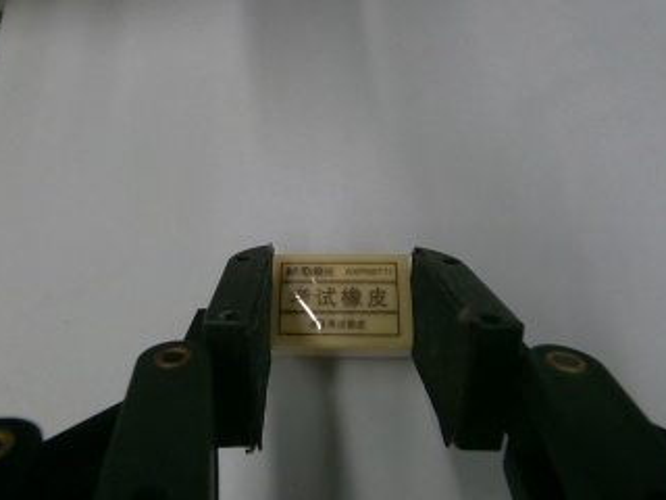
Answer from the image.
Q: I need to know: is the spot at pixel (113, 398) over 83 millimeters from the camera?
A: yep
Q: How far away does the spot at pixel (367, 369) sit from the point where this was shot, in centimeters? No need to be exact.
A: 11 centimeters
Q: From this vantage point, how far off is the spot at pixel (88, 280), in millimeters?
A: 124 millimeters
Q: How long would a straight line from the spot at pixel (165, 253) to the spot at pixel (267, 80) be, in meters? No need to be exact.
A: 0.07 meters
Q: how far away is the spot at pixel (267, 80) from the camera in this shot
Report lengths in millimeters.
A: 148 millimeters
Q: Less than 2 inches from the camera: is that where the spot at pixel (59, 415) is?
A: nope
